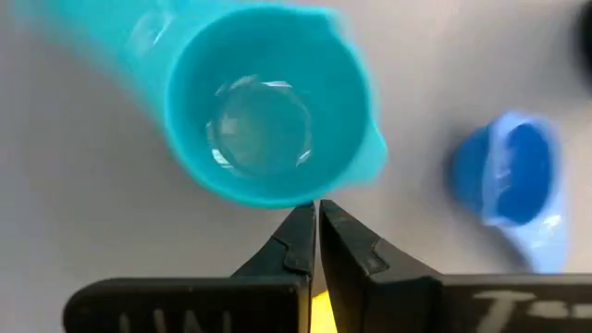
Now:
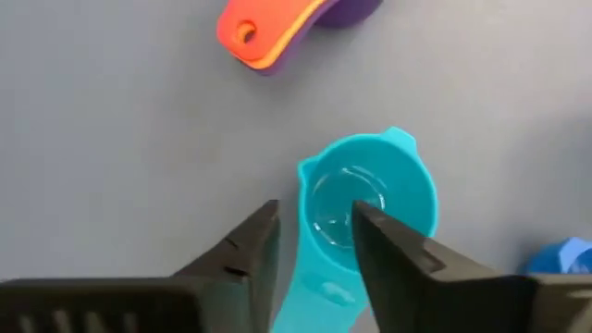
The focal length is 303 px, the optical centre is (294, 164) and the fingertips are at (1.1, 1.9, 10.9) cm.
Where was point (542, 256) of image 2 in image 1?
[472, 140]
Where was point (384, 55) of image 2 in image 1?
out of view
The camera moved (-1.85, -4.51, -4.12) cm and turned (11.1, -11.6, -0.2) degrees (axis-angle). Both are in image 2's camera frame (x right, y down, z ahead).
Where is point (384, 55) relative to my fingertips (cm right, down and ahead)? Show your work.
Same point in image 1: out of view, so can't triangulate
Depth ~ 21.1 cm
Right of the camera = (x - centre x) * depth / focal length = (384 - 294) * 21.1 / 303 = 6.3 cm
Down from the camera = (y - centre y) * depth / focal length = (55 - 164) * 21.1 / 303 = -7.6 cm
From the fingertips = (right, down, depth) - fingertips = (6.3, -7.6, 21.1) - (1.1, 1.9, 10.9) = (5.2, -9.5, 10.2) cm
Between the fingers? no
